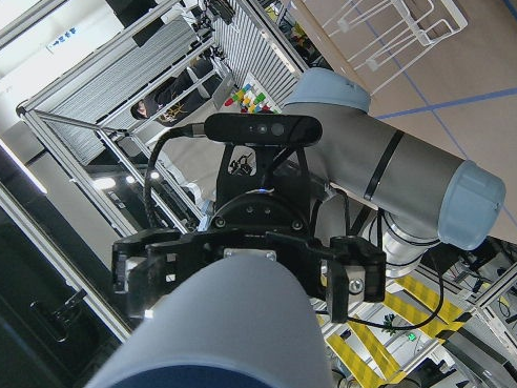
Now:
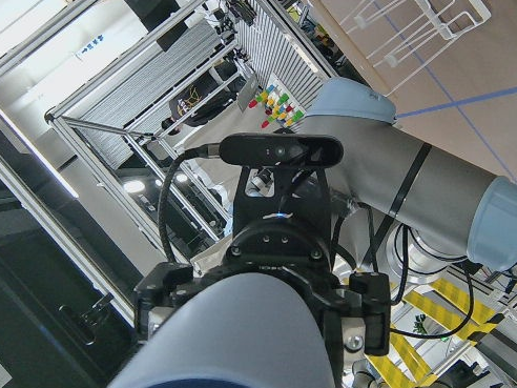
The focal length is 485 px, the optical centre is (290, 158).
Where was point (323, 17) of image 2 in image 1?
[306, 19]
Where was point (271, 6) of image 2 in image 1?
[250, 5]
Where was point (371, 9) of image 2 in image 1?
[353, 14]
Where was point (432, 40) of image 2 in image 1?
[411, 46]
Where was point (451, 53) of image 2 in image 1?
[428, 59]
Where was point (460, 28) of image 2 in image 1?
[438, 35]
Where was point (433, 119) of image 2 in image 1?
[408, 122]
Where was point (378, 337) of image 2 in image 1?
moved
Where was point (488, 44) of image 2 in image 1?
[463, 51]
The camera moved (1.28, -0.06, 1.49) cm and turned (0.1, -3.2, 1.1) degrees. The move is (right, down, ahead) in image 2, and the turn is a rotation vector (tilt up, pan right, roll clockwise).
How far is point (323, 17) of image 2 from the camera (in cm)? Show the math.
Same point in image 1: (306, 19)
Lens distortion: small
Without the rotation = (306, 19) rotated by (-0.1, 3.2, -1.1) degrees = (331, 19)
Parallax in x = 331 - 323 = 8 px, too small to triangulate
Depth by eye ≈ 74.4 cm
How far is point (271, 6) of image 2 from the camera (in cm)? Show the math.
Same point in image 1: (250, 5)
Lens distortion: small
Without the rotation = (250, 5) rotated by (-0.1, 3.2, -1.1) degrees = (274, 7)
Parallax in x = 274 - 271 = 3 px, too small to triangulate
Depth by eye ≈ 197.2 cm
